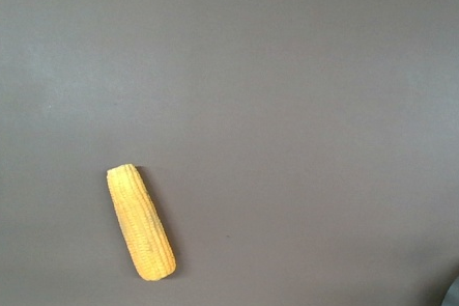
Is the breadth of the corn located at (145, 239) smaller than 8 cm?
yes

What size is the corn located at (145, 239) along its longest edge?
~15.0 cm

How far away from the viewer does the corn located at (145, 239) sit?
~50.0 cm

